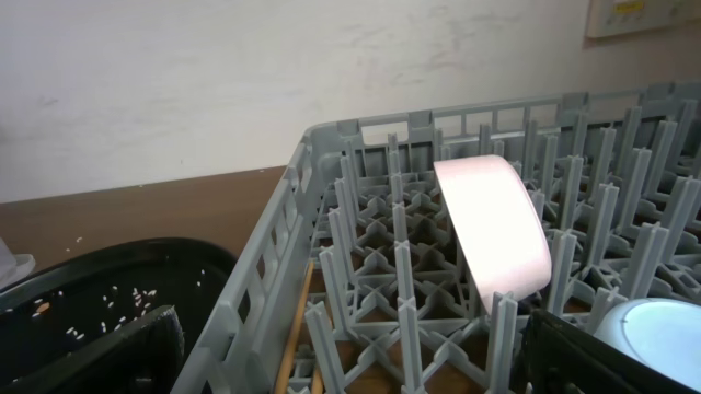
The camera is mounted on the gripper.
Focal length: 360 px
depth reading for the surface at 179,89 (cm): 59.4
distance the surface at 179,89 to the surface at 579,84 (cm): 65.9
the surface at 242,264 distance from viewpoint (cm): 24.3
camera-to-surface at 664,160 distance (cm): 38.0
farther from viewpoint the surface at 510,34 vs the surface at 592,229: surface at 510,34
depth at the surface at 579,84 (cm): 56.9
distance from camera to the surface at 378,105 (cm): 60.1
